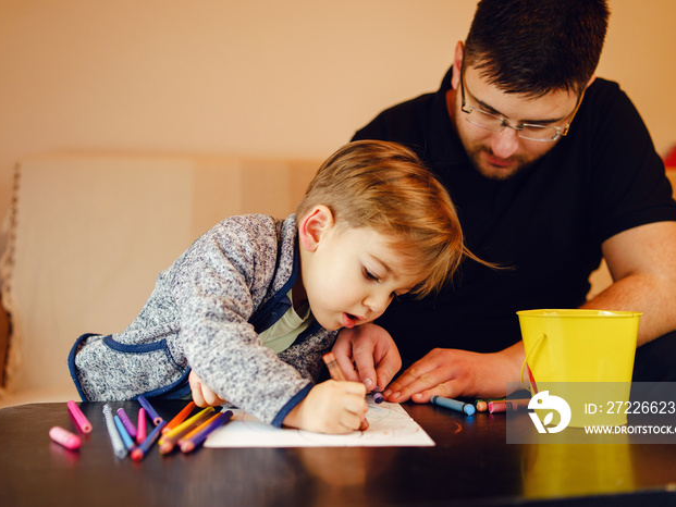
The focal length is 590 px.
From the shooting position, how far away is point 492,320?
51.4 inches

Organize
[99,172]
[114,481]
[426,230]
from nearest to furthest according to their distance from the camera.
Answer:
[114,481], [426,230], [99,172]

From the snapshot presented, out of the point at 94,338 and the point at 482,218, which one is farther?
the point at 482,218

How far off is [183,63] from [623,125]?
1217 mm

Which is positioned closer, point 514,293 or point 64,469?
point 64,469

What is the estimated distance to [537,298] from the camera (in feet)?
4.40

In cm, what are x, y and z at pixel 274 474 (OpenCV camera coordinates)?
(-5, 19, 50)

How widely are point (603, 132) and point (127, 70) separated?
1.30m

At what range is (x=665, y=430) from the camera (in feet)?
2.23

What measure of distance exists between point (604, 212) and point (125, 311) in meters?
1.17

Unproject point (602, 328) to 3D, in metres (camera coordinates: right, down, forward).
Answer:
(0.29, 0.08, 0.65)

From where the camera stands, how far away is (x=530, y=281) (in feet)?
4.32

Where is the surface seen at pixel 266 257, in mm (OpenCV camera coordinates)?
(-109, 6, 893)

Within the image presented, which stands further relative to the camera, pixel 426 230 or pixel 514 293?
pixel 514 293

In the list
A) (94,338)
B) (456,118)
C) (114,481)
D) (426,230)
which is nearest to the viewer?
(114,481)

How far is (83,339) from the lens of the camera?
1050 millimetres

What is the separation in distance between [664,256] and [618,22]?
1.34 meters

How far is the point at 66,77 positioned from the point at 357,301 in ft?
4.21

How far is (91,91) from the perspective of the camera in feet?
5.60

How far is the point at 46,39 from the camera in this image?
1674 millimetres

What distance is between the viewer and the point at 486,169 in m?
1.25

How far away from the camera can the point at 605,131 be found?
4.30 ft

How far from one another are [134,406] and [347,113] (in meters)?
1.32
